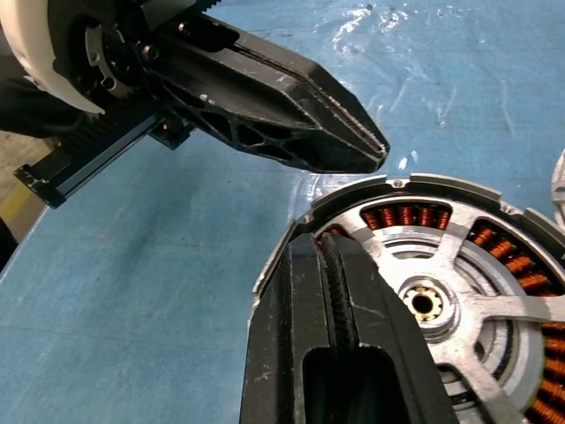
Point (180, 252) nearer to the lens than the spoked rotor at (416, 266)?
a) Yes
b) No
b
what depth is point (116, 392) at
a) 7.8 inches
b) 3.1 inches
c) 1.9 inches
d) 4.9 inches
d
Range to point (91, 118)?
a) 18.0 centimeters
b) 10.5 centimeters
b
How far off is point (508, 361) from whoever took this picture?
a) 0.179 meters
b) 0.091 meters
b
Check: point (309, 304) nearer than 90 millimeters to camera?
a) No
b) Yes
b
